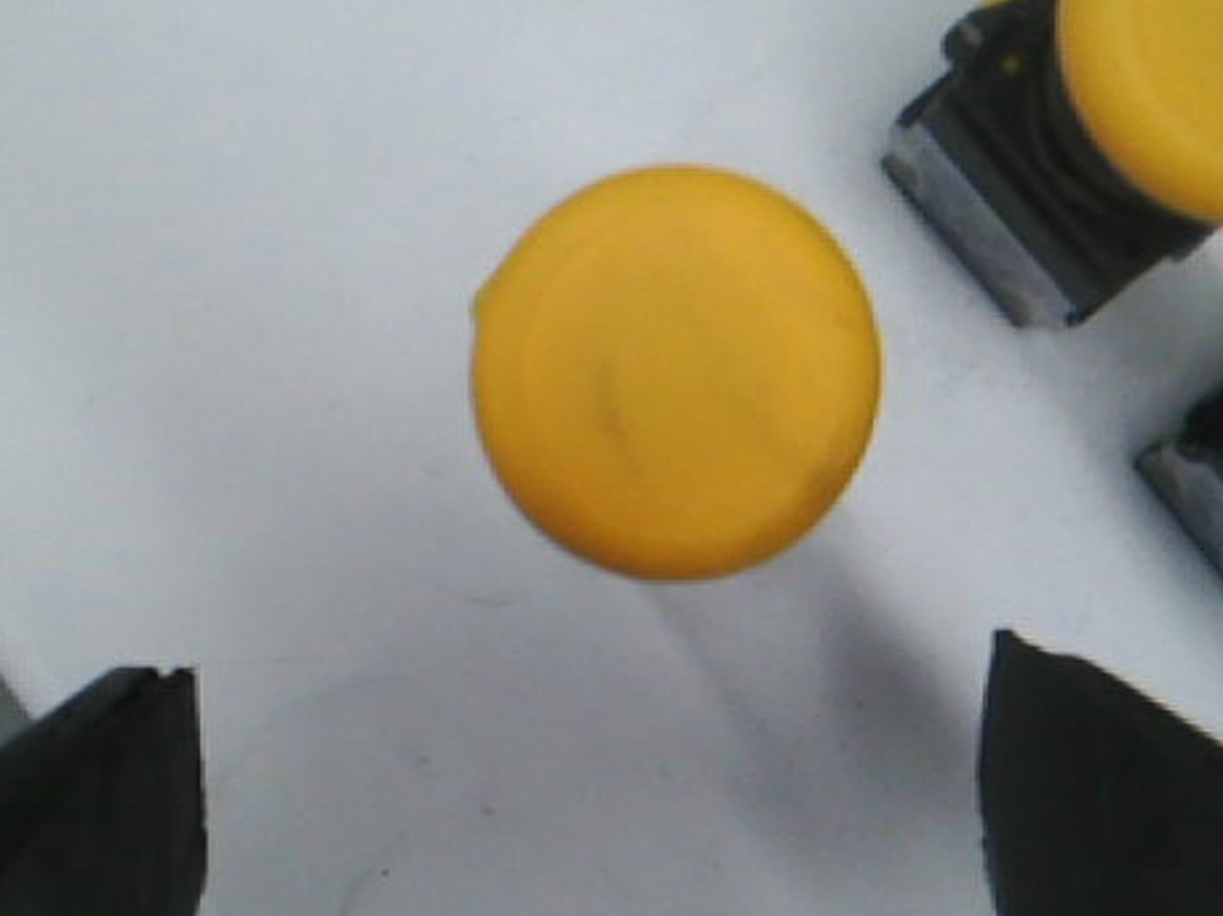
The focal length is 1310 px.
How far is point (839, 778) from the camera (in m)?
0.19
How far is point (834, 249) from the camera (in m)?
0.12
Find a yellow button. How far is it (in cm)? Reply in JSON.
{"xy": [676, 369], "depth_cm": 12.0}
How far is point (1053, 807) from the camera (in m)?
0.11
